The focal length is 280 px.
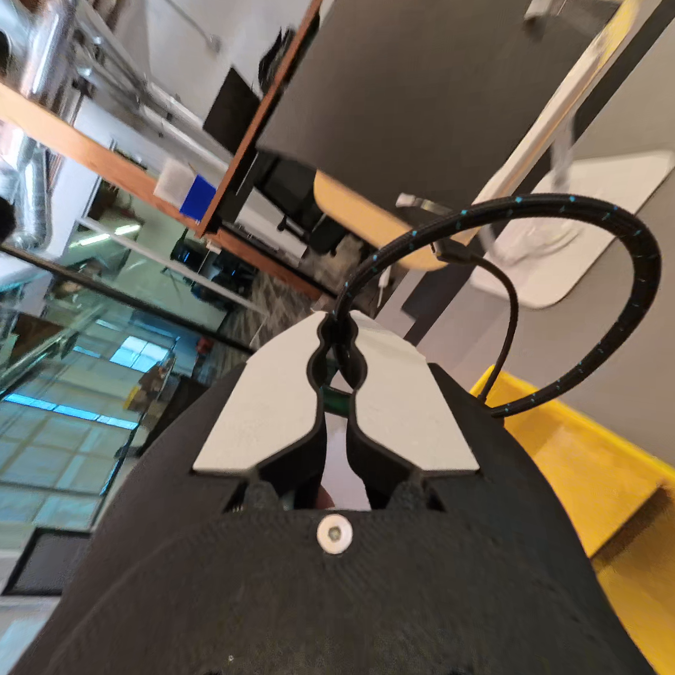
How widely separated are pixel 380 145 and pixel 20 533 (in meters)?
5.48

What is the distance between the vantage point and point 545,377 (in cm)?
35.7

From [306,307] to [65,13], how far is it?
2.66 metres

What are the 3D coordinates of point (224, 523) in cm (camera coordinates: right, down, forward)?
(-2.0, 3.3, 5.0)

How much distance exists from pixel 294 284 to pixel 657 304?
2685 mm

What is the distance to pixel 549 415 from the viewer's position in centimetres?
33.3

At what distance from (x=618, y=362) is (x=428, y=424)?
0.36 m

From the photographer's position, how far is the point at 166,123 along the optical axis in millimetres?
3312

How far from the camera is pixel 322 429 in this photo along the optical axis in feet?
0.25

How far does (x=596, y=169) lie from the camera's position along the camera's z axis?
0.41 m

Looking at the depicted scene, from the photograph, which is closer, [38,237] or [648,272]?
[648,272]

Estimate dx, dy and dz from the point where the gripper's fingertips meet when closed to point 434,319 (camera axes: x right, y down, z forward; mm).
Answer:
(190, -24, 410)

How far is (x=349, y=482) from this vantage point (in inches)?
22.07

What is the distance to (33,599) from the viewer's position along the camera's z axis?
3.28m

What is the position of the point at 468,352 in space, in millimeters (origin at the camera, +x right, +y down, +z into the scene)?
(213, 25, 462)

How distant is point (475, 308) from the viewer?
19.19 inches

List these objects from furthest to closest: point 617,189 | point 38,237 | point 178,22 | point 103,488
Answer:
1. point 103,488
2. point 178,22
3. point 38,237
4. point 617,189

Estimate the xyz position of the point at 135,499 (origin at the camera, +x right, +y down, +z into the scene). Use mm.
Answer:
(-41, 33, 58)

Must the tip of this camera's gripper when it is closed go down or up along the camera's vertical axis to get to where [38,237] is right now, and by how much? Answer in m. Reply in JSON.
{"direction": "up", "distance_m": 0.960}

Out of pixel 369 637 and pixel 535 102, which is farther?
pixel 535 102

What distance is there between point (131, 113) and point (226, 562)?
4.84m

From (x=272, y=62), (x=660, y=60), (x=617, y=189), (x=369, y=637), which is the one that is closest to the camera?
(x=369, y=637)

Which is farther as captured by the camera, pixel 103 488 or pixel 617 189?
pixel 103 488

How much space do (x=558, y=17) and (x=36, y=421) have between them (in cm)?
704.8

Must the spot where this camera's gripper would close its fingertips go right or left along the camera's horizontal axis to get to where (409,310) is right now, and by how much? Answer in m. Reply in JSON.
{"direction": "right", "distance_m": 0.159}

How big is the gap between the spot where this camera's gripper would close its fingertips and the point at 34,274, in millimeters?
4184

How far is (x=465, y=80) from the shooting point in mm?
338
